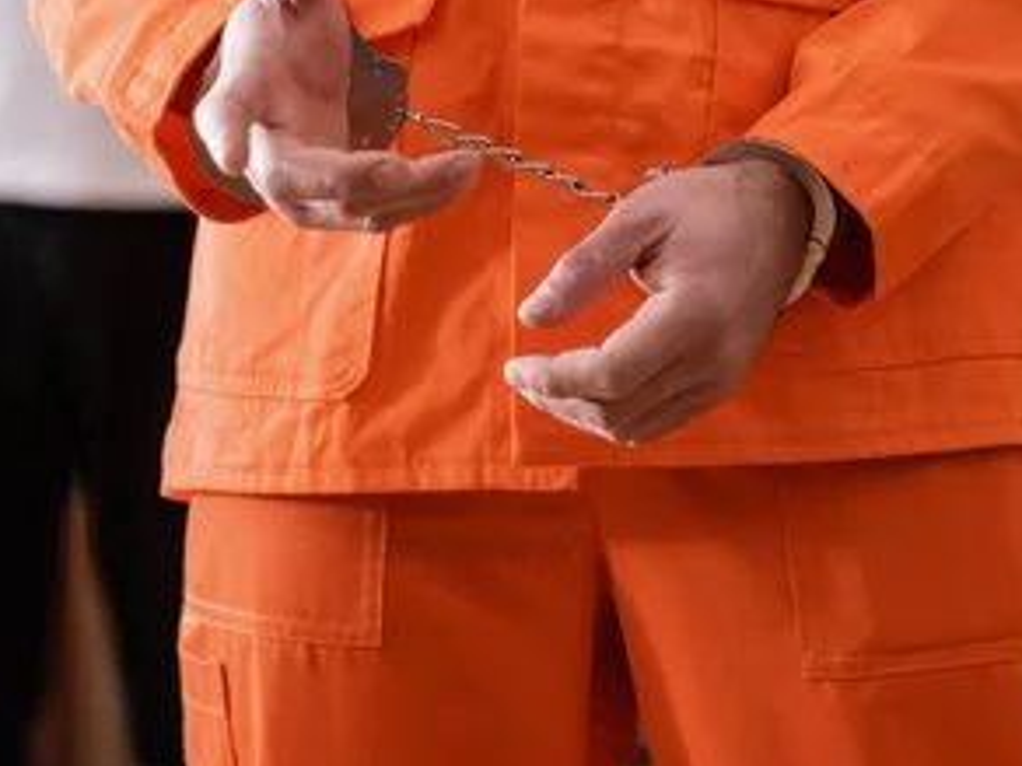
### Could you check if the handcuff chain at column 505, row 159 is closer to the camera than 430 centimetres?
yes

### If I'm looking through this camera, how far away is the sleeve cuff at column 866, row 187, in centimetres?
Looks like 198.2 centimetres.

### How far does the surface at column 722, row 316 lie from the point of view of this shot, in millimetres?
It's about 1912 millimetres away.

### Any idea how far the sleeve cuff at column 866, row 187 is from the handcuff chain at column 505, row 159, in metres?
Somewhere around 0.188 metres.

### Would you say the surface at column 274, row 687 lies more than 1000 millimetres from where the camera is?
yes

